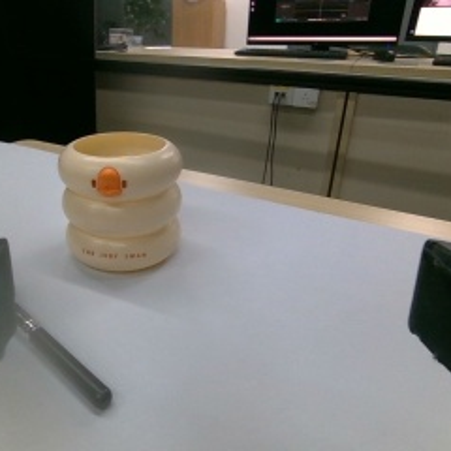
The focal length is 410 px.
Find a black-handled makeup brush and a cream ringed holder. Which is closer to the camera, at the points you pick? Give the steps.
Black-handled makeup brush: at (61, 359), depth ≈ 24.3 cm
Cream ringed holder: at (121, 200), depth ≈ 30.8 cm
Comparison: 24.3 < 30.8
Answer: black-handled makeup brush
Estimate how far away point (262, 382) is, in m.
0.241
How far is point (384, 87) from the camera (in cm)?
102.8
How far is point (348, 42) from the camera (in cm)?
165.6
